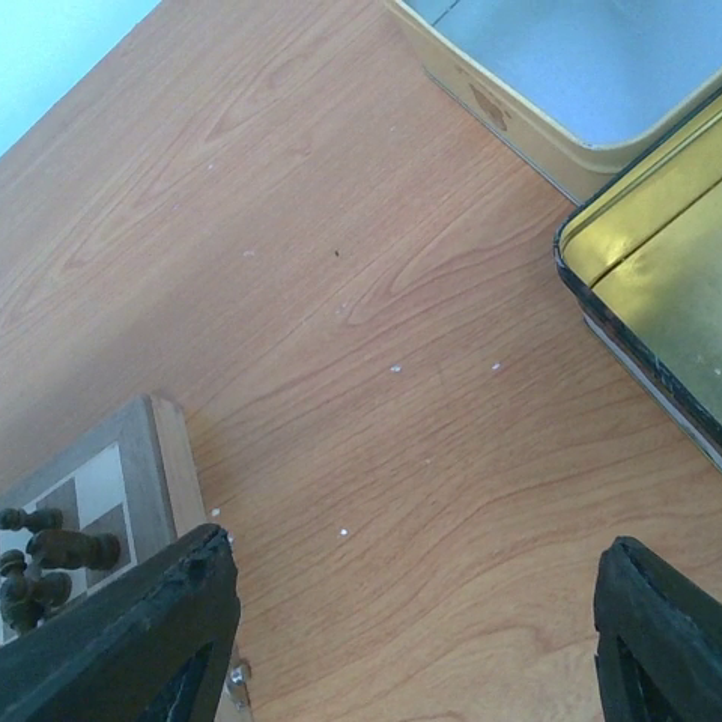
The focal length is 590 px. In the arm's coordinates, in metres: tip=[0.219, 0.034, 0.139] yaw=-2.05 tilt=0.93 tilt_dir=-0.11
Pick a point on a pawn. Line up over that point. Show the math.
Pawn: at (11, 519)
Going straight down, the gripper lands at: (588, 569)
Gap right in the picture ≈ -0.260 m
Gap up in the picture ≈ 0.023 m
Picture right, in the arm's axes = (cos(yaw), sin(yaw)) = (cos(-2.05), sin(-2.05)) = (-0.461, -0.887)
Picture up, in the arm's axes = (-sin(yaw), cos(yaw)) = (0.887, -0.461)
Move = gap right × picture right + gap up × picture up = -0.260 × (-0.461, -0.887) + 0.023 × (0.887, -0.461) = (0.140, 0.220) m
Goal = tip + move = (0.219, 0.034) + (0.140, 0.220) = (0.359, 0.254) m
Distance to move = √(0.140² + 0.220²) = 0.261 m
Lined up before the move (within 0.02 m)? 0.261 ≥ 0.02, so no
